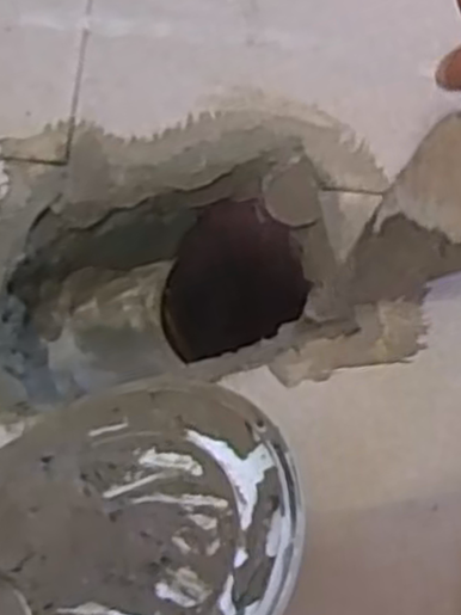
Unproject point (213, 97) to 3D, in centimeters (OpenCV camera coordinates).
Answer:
(-0.8, -12.0, 53.6)

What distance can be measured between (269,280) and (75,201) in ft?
0.585

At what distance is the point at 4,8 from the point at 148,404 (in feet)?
0.975

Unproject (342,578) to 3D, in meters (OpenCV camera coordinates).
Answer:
(0.058, 0.142, 0.441)

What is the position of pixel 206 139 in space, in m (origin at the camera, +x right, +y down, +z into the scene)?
(-0.013, -0.095, 0.529)

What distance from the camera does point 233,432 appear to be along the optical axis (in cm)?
35.4

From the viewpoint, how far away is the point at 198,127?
1.745 feet

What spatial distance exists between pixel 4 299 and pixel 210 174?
13.8 cm

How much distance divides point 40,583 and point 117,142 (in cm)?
28.2

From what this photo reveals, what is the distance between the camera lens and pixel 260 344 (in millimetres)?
498

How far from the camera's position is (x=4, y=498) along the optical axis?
0.363 meters

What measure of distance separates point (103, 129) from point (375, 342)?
202 mm

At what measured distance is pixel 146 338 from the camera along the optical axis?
57.1 cm

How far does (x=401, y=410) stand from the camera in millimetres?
469

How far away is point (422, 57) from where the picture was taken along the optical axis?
52.9 centimetres

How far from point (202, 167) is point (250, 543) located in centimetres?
26.8

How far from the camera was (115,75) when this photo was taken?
0.544 meters

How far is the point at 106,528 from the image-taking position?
0.338m
